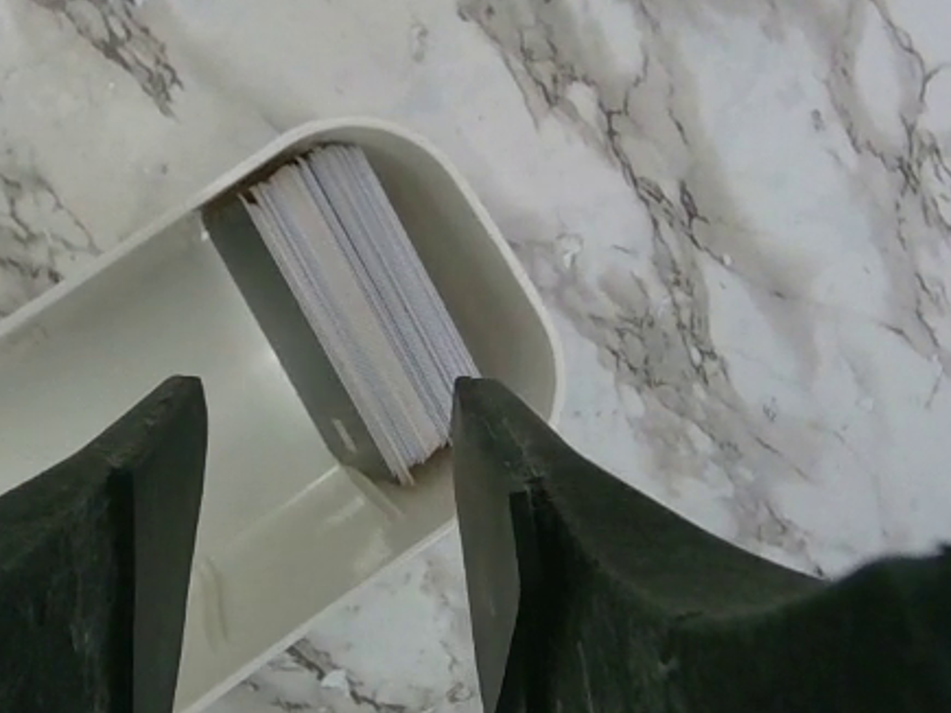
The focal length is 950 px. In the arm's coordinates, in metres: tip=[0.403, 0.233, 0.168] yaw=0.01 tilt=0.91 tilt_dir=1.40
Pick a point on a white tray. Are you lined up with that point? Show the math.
White tray: pixel (307, 528)
Going straight down, the gripper lands at: (238, 342)
Error right in the image: about 0.017 m
Error up in the image: about -0.054 m
Image right, in the arm's axes = (cos(yaw), sin(yaw)) = (cos(0.01), sin(0.01)) = (1.000, 0.010)
Image up, in the arm's axes = (-sin(yaw), cos(yaw)) = (-0.010, 1.000)
Move = error right * image right + error up * image up = 0.017 * (1.000, 0.010) + (-0.054) * (-0.010, 1.000) = (0.018, -0.054) m
Target = tip + move = (0.403, 0.233) + (0.018, -0.054) = (0.421, 0.179) m
Distance to move = sqrt(0.018^2 + (-0.054)^2) = 0.057 m
Lined up (within 0.02 m)? 0.057 >= 0.02, so no
